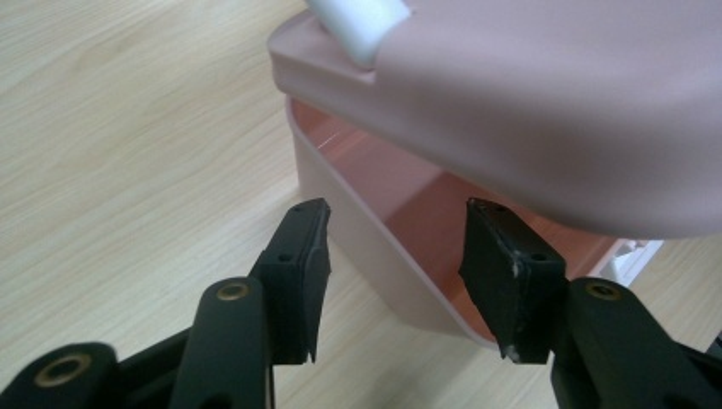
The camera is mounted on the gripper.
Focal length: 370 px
**Estimate how far from the lens the point at (421, 331) is.**
268 mm

**Estimate how far from the lens the point at (424, 208) is.**
293 mm

**Estimate how far from the lens the point at (239, 147) is.**
287 mm

**Estimate how far from the lens the point at (229, 130) is.**
290 mm

**Estimate how far from the lens the point at (285, 239) is.**
83 mm

**Estimate how far from the lens the point at (84, 212) is.**
256 mm

**How far do you reckon the point at (84, 212) is from the point at (285, 239)?**
246 mm

**From where this photo was taken, how far away is the point at (424, 227)?**
289 mm

